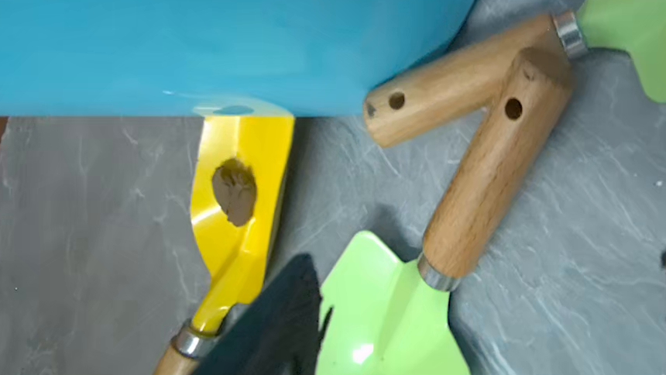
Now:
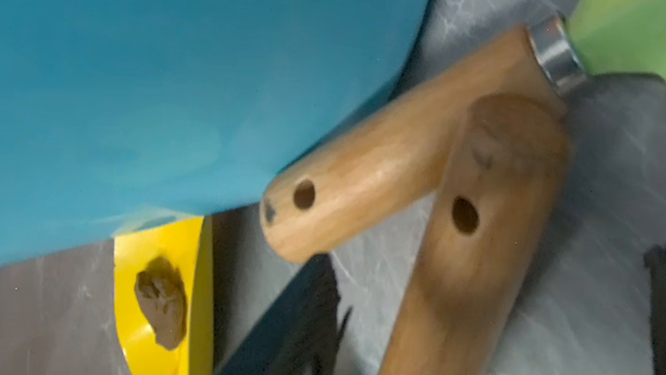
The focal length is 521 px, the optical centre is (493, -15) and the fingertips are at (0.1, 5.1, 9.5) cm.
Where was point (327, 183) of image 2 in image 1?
[413, 94]
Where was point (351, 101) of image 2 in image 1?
[415, 53]
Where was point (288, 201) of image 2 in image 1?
[384, 103]
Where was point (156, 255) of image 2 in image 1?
[230, 157]
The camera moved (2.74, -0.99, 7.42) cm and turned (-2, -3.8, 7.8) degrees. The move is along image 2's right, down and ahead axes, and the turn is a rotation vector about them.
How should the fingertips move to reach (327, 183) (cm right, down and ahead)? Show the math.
In image 1: (413, 94)
Lens distortion: small
Without the rotation = (413, 94) rotated by (2, 3.8, -7.8) degrees = (462, 82)
Parallax in x = 462 - 327 = 135 px
Pixels from centre = 462 - 493 = -31 px
Depth = (focal length * move right - pixels from centre * move ahead) / parallax = (521 * 2.74 - (-31) * 7.42) / 135 = (1427.54 - (-230.02)) / 135 = 1657.56 / 135 = 12.3 cm
Right of the camera ~ -3.9 cm
Down from the camera ~ 4.3 cm
From the fingertips = (right, down, depth) - fingertips = (-3.9, 4.3, 12.3) - (0.1, 5.1, 9.5) = (-4.0, -0.8, 2.8) cm
Would closing now pinch that exact spot? no
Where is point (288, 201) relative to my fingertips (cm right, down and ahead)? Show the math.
In image 1: (384, 103)
Lens distortion: small
Without the rotation = (384, 103) rotated by (2, 3.8, -7.8) degrees = (436, 94)
Parallax in x = 436 - 288 = 148 px
Pixels from centre = 436 - 493 = -57 px
Depth = (focal length * move right - pixels from centre * move ahead) / parallax = (521 * 2.74 - (-57) * 7.42) / 148 = (1427.54 - (-422.94)) / 148 = 1850.48 / 148 = 12.5 cm
Right of the camera ~ -4.9 cm
Down from the camera ~ 4.8 cm
From the fingertips = (right, down, depth) - fingertips = (-4.9, 4.8, 12.5) - (0.1, 5.1, 9.5) = (-5.0, -0.3, 3.0) cm
Would closing now pinch that exact spot? no
